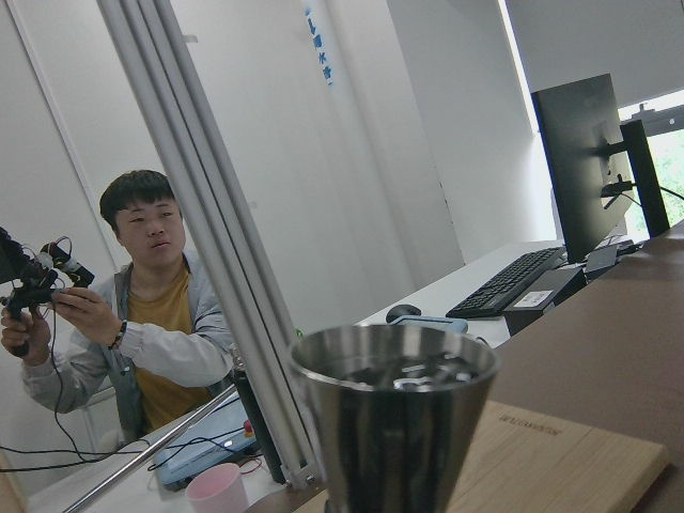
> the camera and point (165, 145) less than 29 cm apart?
Nope
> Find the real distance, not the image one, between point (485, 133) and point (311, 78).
About 102.8 cm
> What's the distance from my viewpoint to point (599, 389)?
About 55.3 cm
